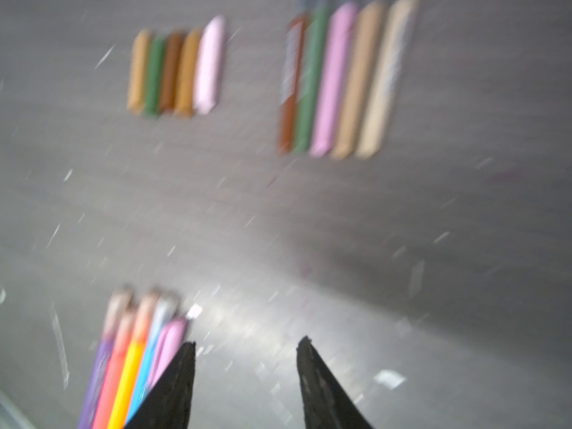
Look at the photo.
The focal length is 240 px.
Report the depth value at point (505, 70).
14.5cm.
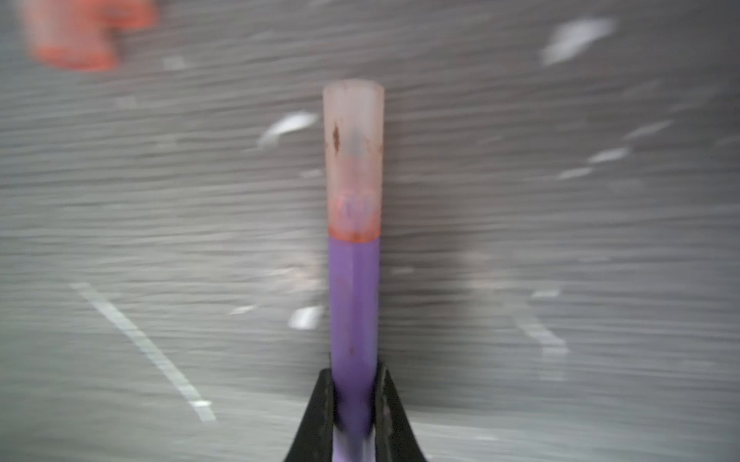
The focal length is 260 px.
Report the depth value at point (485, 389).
9.2cm.
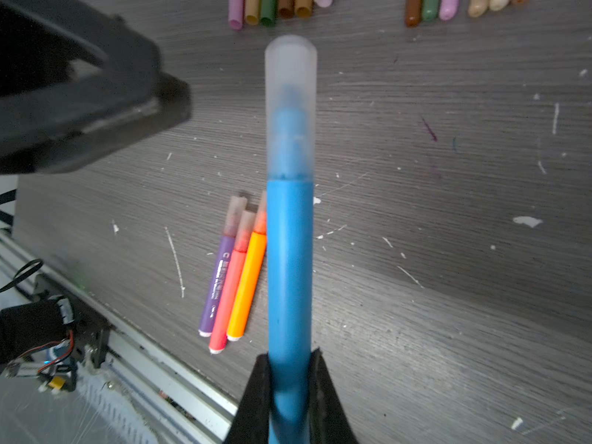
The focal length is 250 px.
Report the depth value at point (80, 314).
33.9cm.
